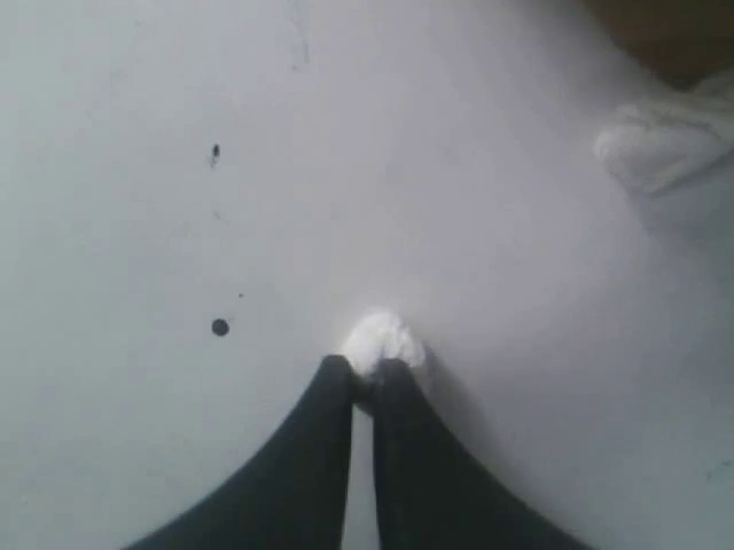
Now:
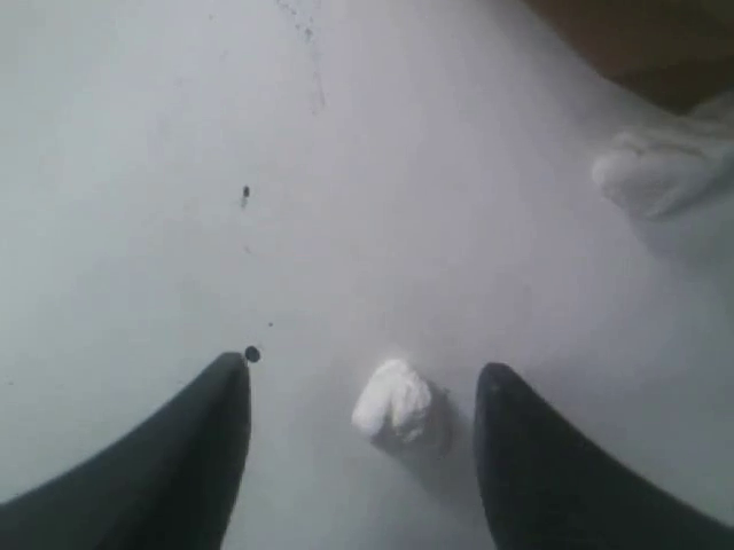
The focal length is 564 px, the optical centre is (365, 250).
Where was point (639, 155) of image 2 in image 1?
[646, 129]
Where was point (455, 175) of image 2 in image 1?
[450, 143]
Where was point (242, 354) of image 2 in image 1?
[206, 332]
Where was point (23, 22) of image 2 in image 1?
out of view
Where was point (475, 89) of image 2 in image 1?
[475, 50]
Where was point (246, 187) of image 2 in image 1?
[215, 145]
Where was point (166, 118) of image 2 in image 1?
[122, 62]
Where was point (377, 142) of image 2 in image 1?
[366, 103]
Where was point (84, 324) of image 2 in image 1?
[19, 296]
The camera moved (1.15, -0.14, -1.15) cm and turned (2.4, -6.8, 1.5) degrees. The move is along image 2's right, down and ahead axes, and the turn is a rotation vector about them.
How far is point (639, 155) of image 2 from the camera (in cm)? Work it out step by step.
Match in image 1: (646, 129)
Lens distortion: small
Corrected for the turn = (646, 129) rotated by (-2.4, 6.8, -1.5) degrees = (729, 137)
Disparity in x = 729 - 639 = 90 px
Pixels from centre = 729 - 365 = 364 px
Depth = (focal length * move right - pixels from centre * move ahead) / disparity = (564 * 1.15 - 364 * (-1.15)) / 90 = (648.6 - (-418.6)) / 90 = 1067.2 / 90 = 11.9 cm
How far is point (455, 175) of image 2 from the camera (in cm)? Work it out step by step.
Match in image 1: (450, 143)
Lens distortion: small
Corrected for the turn = (450, 143) rotated by (-2.4, 6.8, -1.5) degrees = (517, 162)
Disparity in x = 517 - 455 = 62 px
Pixels from centre = 517 - 365 = 152 px
Depth = (focal length * move right - pixels from centre * move ahead) / disparity = (564 * 1.15 - 152 * (-1.15)) / 62 = (648.6 - (-174.8)) / 62 = 823.4 / 62 = 13.3 cm
